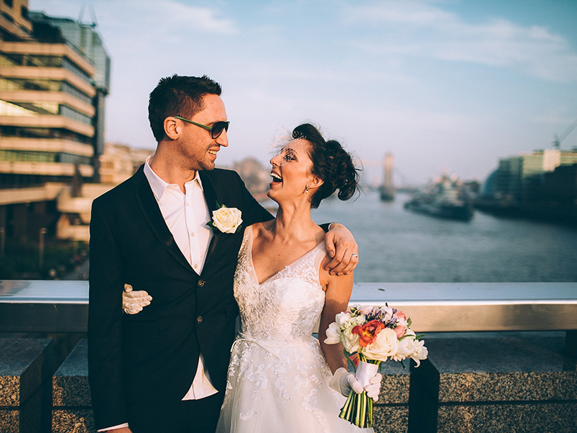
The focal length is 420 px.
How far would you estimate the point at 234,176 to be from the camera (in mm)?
2622

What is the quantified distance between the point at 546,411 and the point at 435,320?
880mm

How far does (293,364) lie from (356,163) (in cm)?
132

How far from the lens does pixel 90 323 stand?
194 centimetres

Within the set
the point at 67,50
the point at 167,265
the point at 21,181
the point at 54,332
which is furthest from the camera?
the point at 67,50

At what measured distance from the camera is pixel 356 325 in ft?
6.26

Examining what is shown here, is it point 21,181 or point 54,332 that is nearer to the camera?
point 54,332

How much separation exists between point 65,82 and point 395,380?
244 feet

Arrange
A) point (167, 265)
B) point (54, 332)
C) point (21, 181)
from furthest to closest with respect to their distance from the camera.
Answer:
point (21, 181) > point (54, 332) > point (167, 265)

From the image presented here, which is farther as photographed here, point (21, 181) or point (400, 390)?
point (21, 181)

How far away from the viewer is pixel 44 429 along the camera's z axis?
249 centimetres

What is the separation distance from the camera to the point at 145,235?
2012mm

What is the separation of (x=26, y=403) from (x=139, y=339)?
89cm

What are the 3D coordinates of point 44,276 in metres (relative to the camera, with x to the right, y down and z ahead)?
(-34.35, 8.41, 58.82)

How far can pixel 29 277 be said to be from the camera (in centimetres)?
5748

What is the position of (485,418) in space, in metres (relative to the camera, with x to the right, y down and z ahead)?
(1.18, 1.21, 2.49)

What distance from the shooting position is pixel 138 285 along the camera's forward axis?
6.69 feet

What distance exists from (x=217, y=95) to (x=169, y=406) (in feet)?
5.36

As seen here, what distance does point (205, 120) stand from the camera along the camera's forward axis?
7.23 ft

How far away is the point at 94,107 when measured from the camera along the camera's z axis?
240 feet

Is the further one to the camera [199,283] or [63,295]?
[63,295]

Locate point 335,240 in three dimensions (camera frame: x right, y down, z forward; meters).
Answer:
(0.26, 0.13, 2.33)

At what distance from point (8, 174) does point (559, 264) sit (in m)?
90.0
